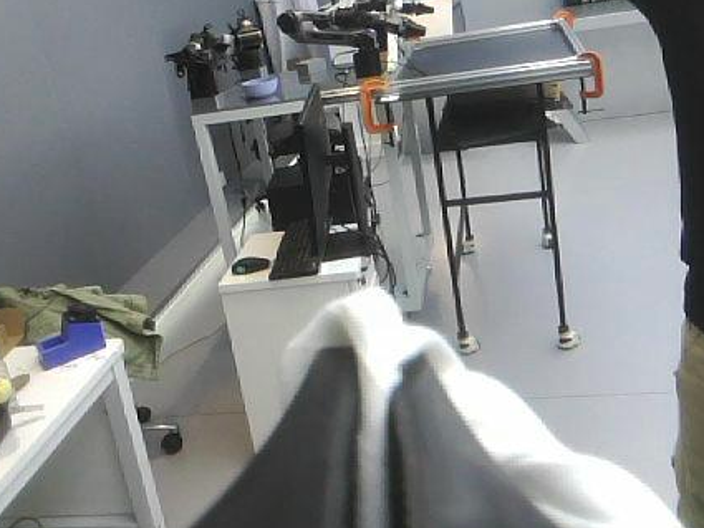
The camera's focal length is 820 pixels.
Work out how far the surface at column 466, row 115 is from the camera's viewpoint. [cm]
Close to 313 centimeters.
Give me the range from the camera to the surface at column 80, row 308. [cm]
250 centimeters.
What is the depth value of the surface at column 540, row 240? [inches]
About 148 inches.
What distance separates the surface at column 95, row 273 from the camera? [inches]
About 140 inches.
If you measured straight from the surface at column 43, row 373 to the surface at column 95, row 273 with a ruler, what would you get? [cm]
Just about 156 centimeters.
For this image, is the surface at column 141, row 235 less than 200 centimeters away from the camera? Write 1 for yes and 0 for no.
0
